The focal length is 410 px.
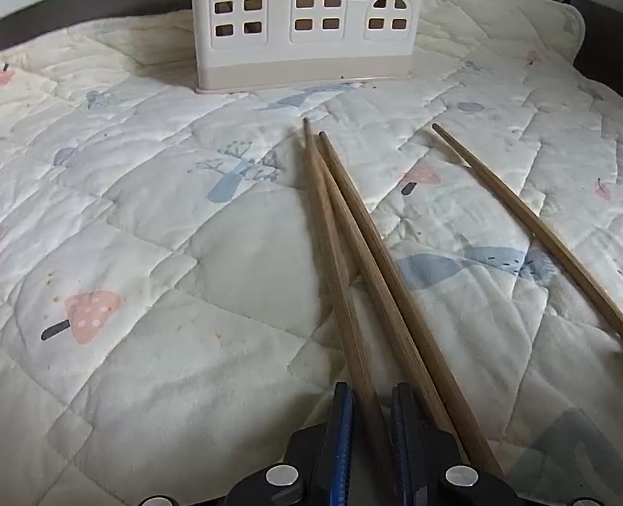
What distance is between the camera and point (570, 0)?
39.7 cm

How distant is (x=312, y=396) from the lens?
0.12 metres

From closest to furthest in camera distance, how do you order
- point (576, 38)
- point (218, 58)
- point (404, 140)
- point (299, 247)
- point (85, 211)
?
point (299, 247) < point (85, 211) < point (404, 140) < point (218, 58) < point (576, 38)

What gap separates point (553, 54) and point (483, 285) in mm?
476

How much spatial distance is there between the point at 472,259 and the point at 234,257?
0.10 metres

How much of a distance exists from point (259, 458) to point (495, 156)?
22.2 centimetres

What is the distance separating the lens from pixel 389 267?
162 mm

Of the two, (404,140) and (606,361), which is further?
(404,140)

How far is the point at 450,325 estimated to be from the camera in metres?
0.14

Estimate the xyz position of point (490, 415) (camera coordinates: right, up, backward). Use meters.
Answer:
(0.057, -0.053, -0.117)

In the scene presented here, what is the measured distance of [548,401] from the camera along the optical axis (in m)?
0.12

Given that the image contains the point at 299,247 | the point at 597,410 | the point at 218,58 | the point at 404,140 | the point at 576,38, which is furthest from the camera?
the point at 576,38

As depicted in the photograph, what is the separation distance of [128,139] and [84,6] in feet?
0.70

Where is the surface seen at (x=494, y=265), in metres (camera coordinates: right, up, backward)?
(0.079, -0.005, -0.166)

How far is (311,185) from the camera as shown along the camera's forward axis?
0.678 feet

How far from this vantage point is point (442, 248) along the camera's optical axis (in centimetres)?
17.4

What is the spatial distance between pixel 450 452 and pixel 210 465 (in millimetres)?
71

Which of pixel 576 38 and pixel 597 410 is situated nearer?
pixel 597 410

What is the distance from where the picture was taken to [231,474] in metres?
0.11

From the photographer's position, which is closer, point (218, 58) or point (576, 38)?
point (218, 58)

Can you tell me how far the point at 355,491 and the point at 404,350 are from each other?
51mm

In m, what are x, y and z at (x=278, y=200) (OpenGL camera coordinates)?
(-0.017, 0.026, -0.200)

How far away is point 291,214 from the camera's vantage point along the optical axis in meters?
0.19
